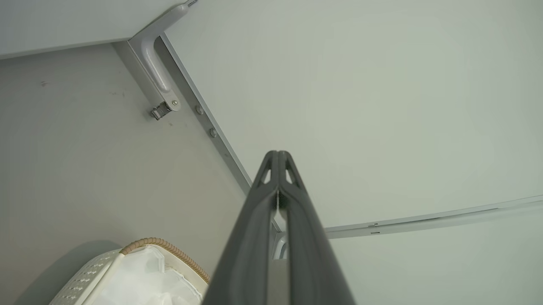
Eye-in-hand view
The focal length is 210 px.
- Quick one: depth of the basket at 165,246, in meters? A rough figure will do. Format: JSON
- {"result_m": 0.37}
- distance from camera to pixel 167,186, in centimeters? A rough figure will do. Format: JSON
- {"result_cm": 57}
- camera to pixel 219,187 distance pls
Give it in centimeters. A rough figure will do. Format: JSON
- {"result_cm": 77}
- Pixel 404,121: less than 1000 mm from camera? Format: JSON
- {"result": true}
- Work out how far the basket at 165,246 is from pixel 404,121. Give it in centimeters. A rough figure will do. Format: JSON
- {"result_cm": 66}
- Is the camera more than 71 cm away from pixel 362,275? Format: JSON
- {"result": true}
